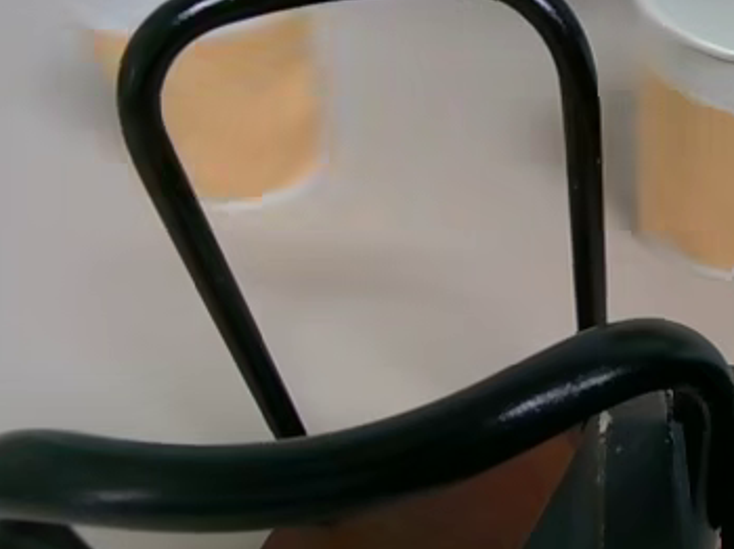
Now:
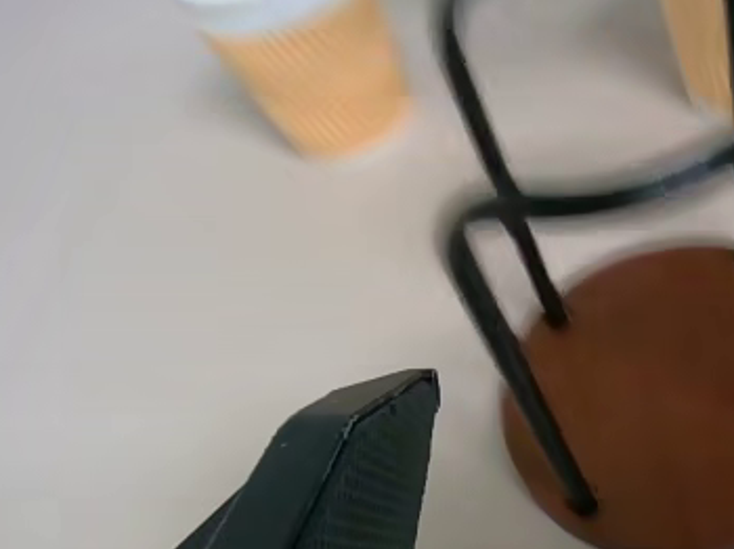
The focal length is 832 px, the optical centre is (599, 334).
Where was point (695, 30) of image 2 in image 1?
[667, 163]
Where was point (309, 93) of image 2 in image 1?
[195, 121]
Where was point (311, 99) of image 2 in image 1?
[196, 129]
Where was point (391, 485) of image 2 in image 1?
on the gripper
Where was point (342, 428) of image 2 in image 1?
on the gripper
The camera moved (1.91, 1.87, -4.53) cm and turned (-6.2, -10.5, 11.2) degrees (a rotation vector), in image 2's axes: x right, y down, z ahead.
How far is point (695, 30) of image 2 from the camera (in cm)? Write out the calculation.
In image 1: (667, 163)
Lens distortion: small
Without the rotation = (667, 163) rotated by (6.2, 10.5, -11.2) degrees = (782, 34)
Shift in x = 782 − 695 = 87 px
Pixels from centre = 782 − 599 = 183 px
Depth = (focal length × move right − pixels from centre × move ahead) / shift = (832 × 1.91 − 183 × (-4.53)) / 87 = (1589.12 − (-828.99)) / 87 = 2418.11 / 87 = 27.8 cm
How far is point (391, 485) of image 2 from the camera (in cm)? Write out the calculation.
In image 1: it moves with the camera, so can't triangulate
Depth by eye ≈ 8.6 cm
